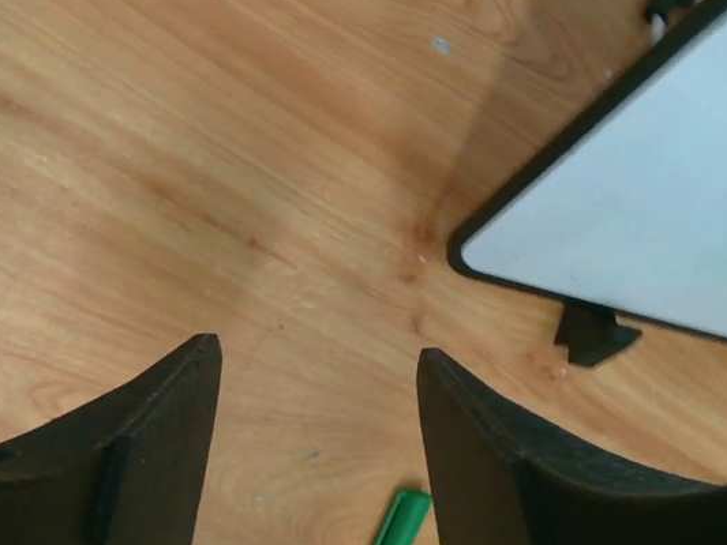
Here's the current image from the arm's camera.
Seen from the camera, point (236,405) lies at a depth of 0.22 metres.
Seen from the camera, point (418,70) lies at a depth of 0.23 metres.
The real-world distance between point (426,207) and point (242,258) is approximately 0.08 metres.
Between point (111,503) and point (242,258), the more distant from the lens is point (242,258).
